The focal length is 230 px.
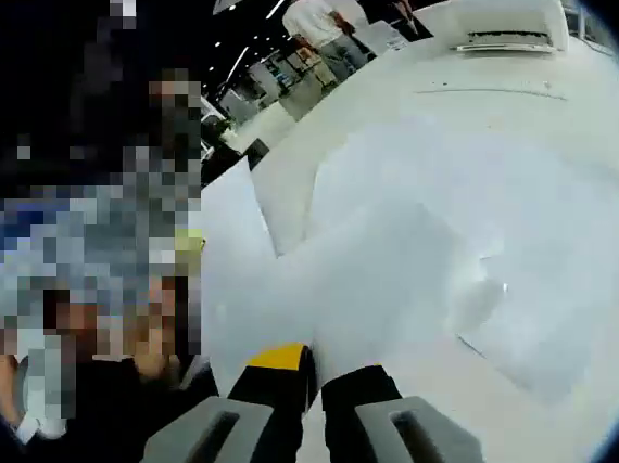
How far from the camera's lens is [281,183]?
0.460m

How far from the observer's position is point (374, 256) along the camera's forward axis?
0.203 m

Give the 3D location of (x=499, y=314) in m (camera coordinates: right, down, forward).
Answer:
(0.121, 0.052, 0.101)

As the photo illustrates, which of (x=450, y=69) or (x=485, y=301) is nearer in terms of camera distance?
(x=485, y=301)

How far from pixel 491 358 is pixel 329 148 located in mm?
406

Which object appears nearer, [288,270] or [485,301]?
[485,301]

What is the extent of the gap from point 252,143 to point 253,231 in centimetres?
175.5

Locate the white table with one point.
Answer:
(508, 75)

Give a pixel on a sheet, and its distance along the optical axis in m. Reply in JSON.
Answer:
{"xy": [400, 259], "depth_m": 0.182}

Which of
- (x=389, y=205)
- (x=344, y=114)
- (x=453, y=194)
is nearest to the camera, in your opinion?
(x=453, y=194)

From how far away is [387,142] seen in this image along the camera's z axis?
0.299 m

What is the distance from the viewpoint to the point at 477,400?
0.078m

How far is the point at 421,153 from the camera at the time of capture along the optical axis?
0.781ft

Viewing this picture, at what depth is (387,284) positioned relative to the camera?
0.579 feet

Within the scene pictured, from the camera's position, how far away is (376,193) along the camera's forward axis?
251 mm

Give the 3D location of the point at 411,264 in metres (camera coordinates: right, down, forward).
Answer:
(0.082, 0.026, 0.172)

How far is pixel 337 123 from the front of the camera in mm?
472

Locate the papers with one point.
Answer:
(531, 303)

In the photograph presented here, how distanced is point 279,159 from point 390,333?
20.51 inches

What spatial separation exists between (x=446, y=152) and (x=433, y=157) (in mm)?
17
